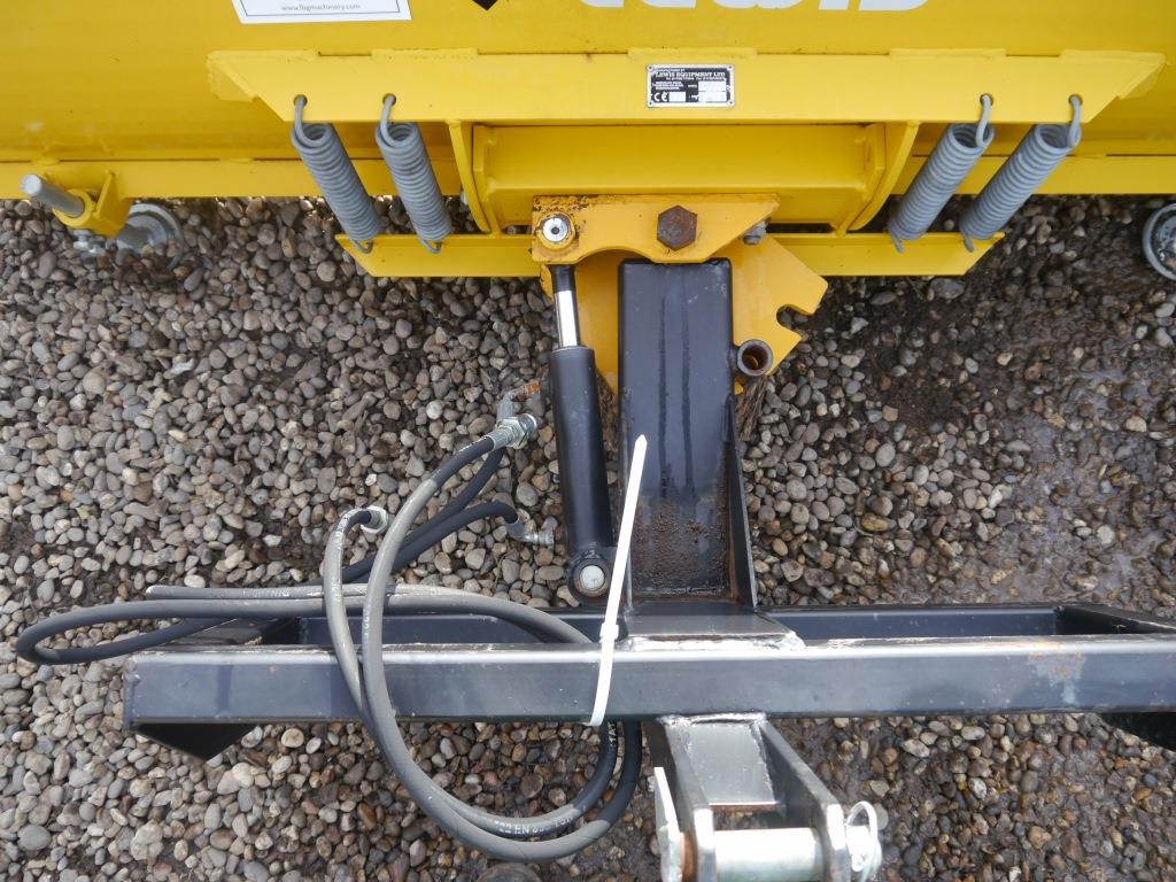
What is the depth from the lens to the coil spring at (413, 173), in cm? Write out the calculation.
Edge pixels: (383, 100), (441, 243)
Real size across the line of sight: about 15.0 cm
Size in pixels = sqrt((441 - 383)^2 + (243 - 100)^2) = 154 px
Focal length: about 950 px
Distance from the camera = focal length * real size / size in pixels = 950 * 15.0 / 154 = 92.5 cm
